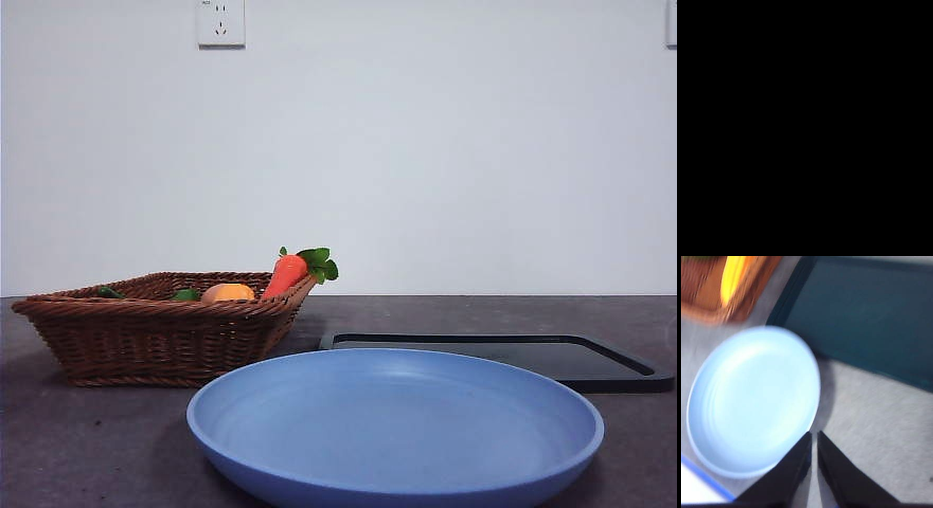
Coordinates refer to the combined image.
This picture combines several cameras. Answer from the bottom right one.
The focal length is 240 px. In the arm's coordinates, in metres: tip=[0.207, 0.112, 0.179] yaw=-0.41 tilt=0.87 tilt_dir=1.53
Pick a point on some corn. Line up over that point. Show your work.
Corn: pixel (734, 277)
Going straight down, the gripper lands at: (869, 464)
Gap right in the image ≈ -0.160 m
Gap up in the image ≈ 0.254 m
Image right, in the arm's axes = (cos(yaw), sin(yaw)) = (cos(-0.41), sin(-0.41)) = (0.917, -0.399)
Image up, in the arm's axes = (-sin(yaw), cos(yaw)) = (0.399, 0.917)
Move = gap right * image right + gap up * image up = -0.160 * (0.917, -0.399) + 0.254 * (0.399, 0.917) = (-0.045, 0.297) m
Target = tip + move = (0.207, 0.112) + (-0.045, 0.297) = (0.162, 0.409) m
Length of the move = sqrt((-0.045)^2 + 0.297^2) = 0.300 m
Lined up before the move (within 0.02 m)? 0.300 >= 0.02, so no
